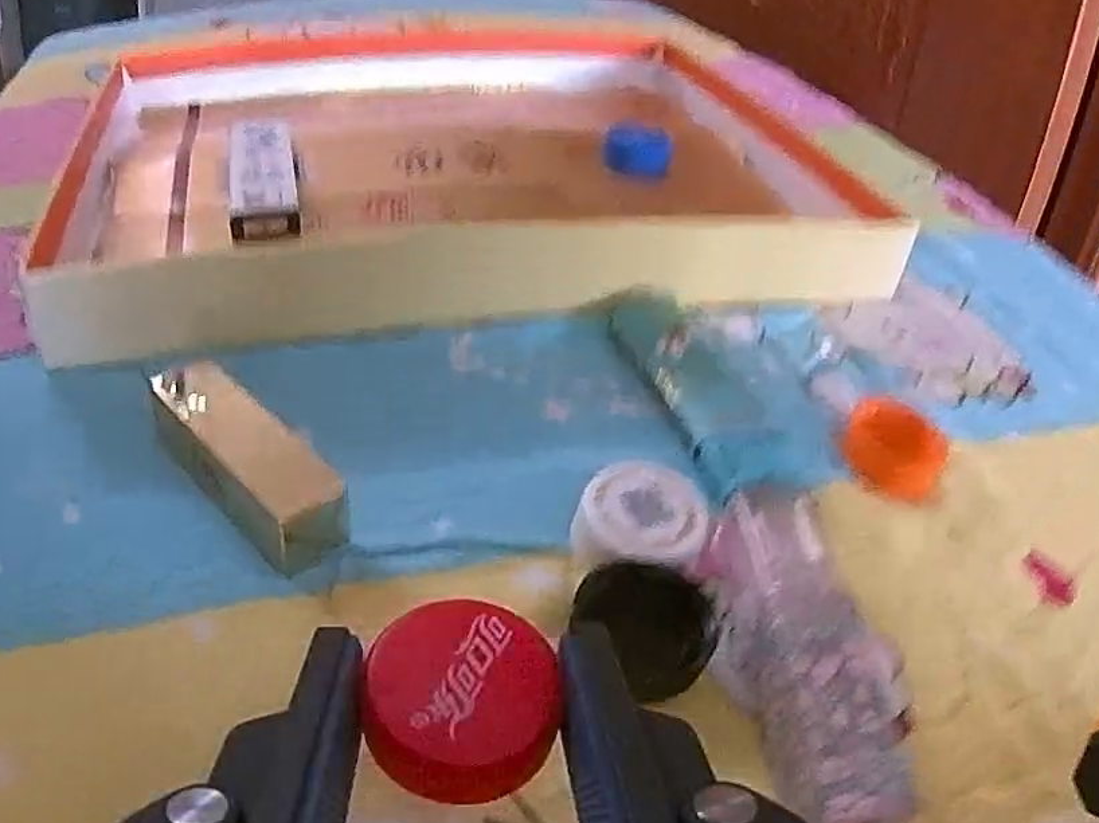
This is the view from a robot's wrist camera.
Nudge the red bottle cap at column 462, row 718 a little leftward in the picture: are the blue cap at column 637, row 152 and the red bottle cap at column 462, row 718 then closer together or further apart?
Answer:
further apart
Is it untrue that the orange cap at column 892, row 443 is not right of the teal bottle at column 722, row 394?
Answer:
yes
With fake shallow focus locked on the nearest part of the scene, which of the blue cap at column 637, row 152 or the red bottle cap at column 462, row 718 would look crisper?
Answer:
the red bottle cap
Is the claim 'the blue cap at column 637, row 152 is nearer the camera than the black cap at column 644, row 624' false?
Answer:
yes
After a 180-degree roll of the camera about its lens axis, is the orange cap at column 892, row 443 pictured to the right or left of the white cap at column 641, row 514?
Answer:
left
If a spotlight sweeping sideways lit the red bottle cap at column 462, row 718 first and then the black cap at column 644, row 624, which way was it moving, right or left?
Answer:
right
